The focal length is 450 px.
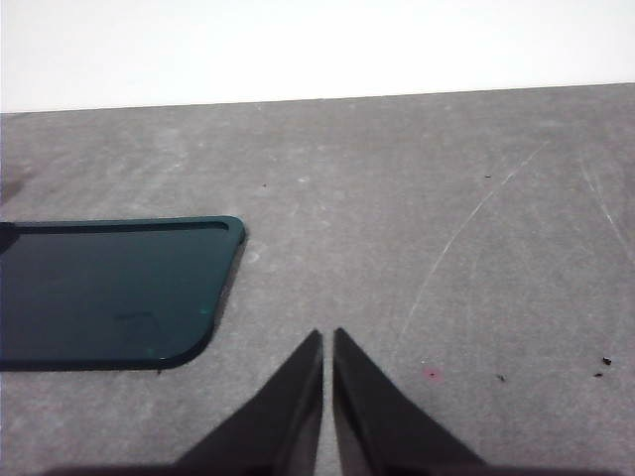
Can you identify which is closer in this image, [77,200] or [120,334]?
[120,334]

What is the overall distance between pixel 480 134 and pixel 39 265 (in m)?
0.477

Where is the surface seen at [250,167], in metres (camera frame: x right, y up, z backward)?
(-0.084, 0.078, -0.499)

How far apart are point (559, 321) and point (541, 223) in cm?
11.8

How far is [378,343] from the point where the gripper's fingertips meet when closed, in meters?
0.157

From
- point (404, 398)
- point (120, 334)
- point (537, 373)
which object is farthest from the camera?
point (120, 334)

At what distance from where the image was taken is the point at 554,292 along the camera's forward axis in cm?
30.2

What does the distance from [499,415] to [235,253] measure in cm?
22.1

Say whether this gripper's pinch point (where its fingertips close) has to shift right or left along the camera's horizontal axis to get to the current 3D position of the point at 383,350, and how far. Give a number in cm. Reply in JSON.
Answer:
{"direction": "right", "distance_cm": 3.4}

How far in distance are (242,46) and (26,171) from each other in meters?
0.328

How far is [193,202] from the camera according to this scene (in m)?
0.437

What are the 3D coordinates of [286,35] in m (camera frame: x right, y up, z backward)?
(-0.056, 0.287, -0.639)

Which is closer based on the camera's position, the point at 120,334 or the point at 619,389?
the point at 619,389

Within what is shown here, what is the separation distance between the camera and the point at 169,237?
1.252ft

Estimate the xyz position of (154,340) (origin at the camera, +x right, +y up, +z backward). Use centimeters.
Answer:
(-10.7, -6.5, -28.1)

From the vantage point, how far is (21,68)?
2.220ft

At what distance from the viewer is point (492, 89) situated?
0.674 meters

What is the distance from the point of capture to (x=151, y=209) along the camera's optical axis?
42.9 centimetres

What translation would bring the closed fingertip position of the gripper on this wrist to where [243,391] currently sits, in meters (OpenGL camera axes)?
(-0.047, -0.056, -0.126)

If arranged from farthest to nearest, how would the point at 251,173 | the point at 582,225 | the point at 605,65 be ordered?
the point at 605,65, the point at 251,173, the point at 582,225

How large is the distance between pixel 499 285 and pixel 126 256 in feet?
0.939

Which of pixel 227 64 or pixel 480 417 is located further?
pixel 227 64

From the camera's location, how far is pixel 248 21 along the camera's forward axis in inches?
24.83

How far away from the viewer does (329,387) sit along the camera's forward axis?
24.7 cm

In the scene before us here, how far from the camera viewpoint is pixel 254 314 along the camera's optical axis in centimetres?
30.1

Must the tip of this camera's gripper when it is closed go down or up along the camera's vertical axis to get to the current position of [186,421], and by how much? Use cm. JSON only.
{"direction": "down", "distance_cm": 6.8}

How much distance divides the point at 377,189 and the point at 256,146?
0.188 metres
